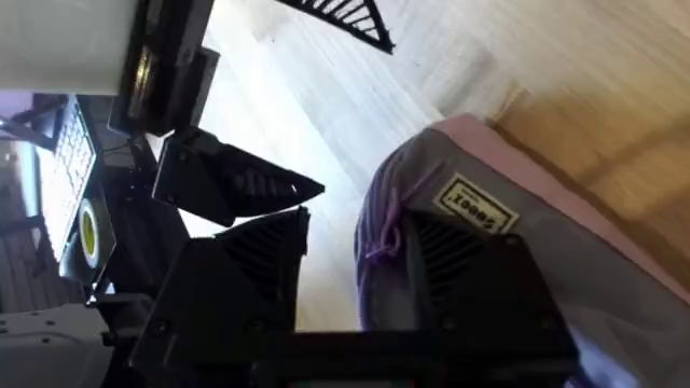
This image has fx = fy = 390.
<question>Camera distance of the spot at pixel (259,82), in cm? Digits only.</question>
<answer>39.1</answer>
<question>Say the depth of the spot at pixel (92,54). Use cm. Digits only.</question>
<answer>18.1</answer>
<question>distance from camera to the spot at pixel (112,352), in cm? Digits only.</question>
<answer>30.4</answer>
